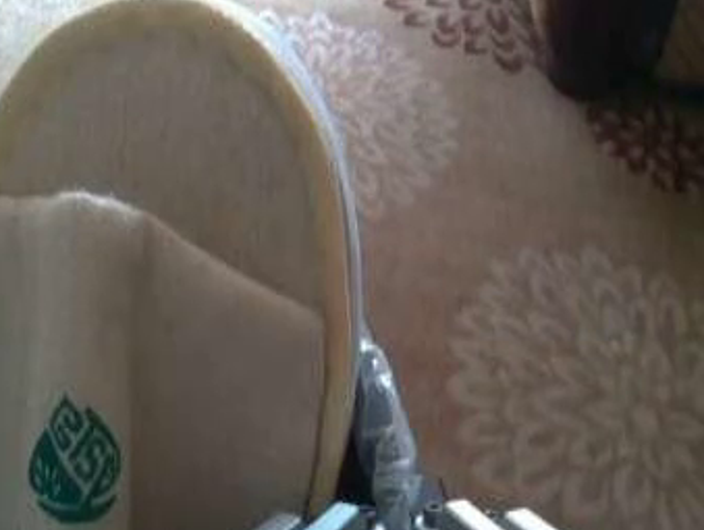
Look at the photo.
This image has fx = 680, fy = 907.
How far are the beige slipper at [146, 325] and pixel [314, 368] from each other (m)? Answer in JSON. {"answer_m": 0.041}
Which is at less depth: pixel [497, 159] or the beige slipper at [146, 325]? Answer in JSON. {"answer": "beige slipper at [146, 325]"}
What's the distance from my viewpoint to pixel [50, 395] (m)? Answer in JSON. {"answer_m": 0.139}
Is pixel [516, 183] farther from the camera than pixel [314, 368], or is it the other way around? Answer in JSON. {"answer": "pixel [516, 183]"}
